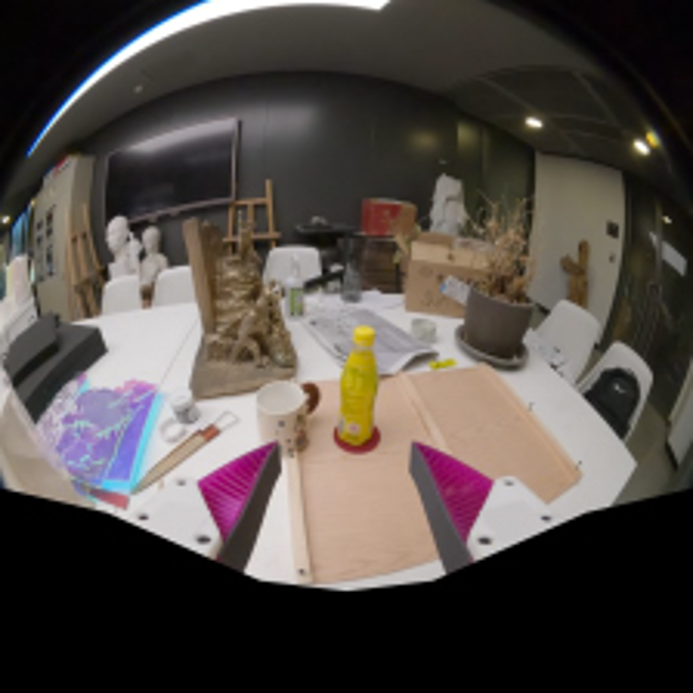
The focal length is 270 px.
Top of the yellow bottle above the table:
22.7 cm
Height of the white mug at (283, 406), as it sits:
11.2 cm
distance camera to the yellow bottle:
40.1 cm
